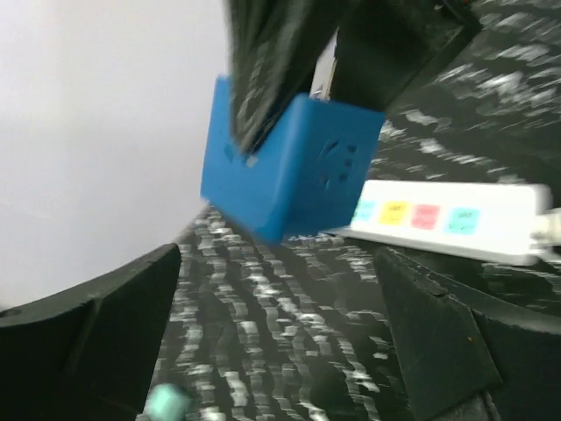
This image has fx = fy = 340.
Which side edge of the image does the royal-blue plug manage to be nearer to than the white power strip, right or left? left
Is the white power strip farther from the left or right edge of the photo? left
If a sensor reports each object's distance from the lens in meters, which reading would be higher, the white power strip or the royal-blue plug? the white power strip
